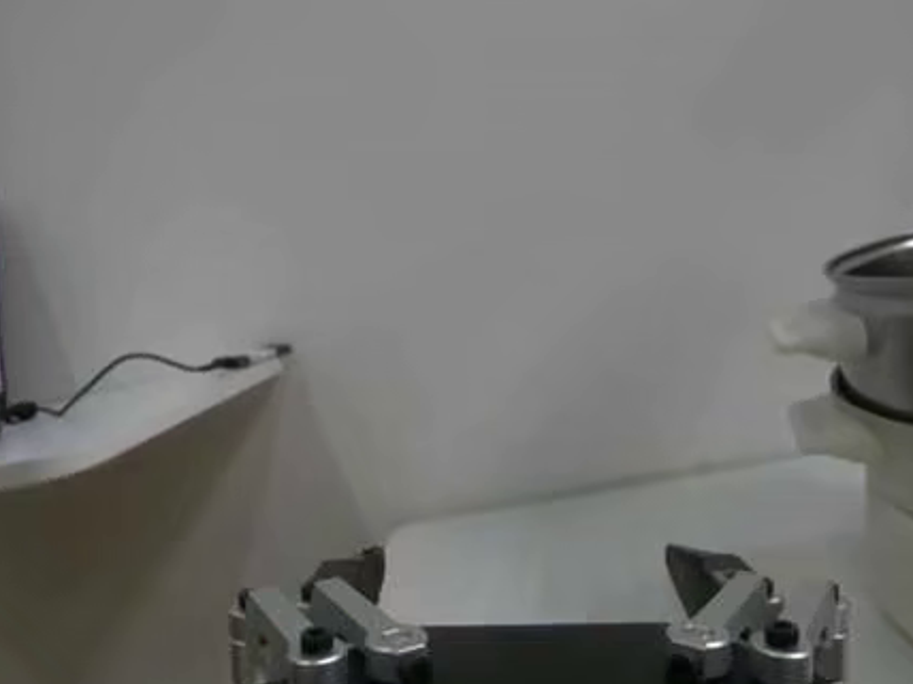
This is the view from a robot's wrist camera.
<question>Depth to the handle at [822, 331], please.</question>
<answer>379 mm from the camera.</answer>
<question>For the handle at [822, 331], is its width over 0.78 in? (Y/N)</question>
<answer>Y.</answer>
